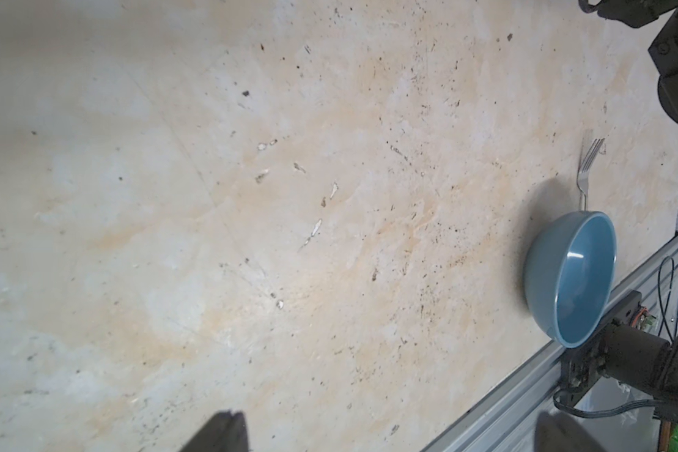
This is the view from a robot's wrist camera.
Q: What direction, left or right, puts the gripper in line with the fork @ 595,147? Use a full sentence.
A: Relative to my fingers, the fork @ 595,147 is on my right.
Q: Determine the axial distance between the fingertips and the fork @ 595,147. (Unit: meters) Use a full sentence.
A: Depth-wise, along the approach, the fork @ 595,147 lies in front of the fingers by 0.332 meters.
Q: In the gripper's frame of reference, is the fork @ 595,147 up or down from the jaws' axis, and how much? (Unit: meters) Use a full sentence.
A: The gripper's vertical error to the fork @ 595,147, expressed in its own frame, is 0.065 meters down.
